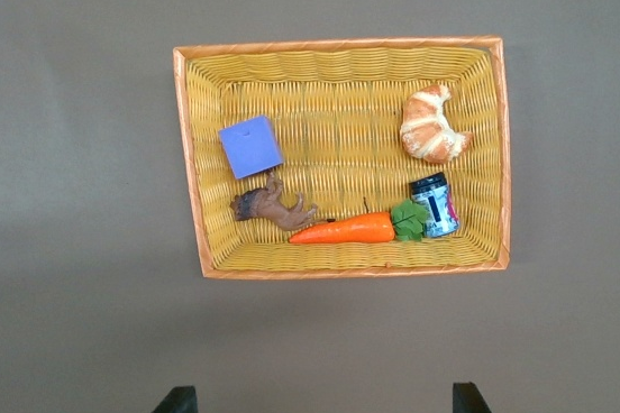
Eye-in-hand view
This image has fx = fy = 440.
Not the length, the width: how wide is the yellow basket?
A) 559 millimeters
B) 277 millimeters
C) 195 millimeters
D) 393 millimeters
D
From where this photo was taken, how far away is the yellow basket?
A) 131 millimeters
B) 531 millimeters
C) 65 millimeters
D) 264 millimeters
B
